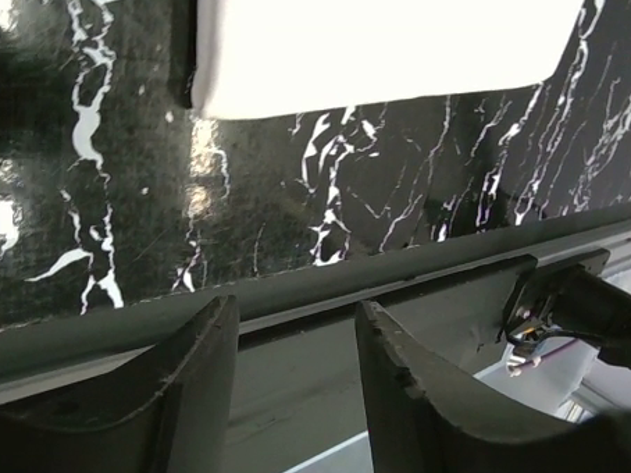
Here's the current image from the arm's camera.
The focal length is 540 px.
Of the spot at (192,68) and the spot at (387,116), the one sitting further away is the spot at (387,116).
Of the spot at (424,43) and the spot at (544,278), the one farther from the camera is the spot at (544,278).
Of the spot at (425,220) and the spot at (355,92), the more distant from the viewpoint is the spot at (425,220).
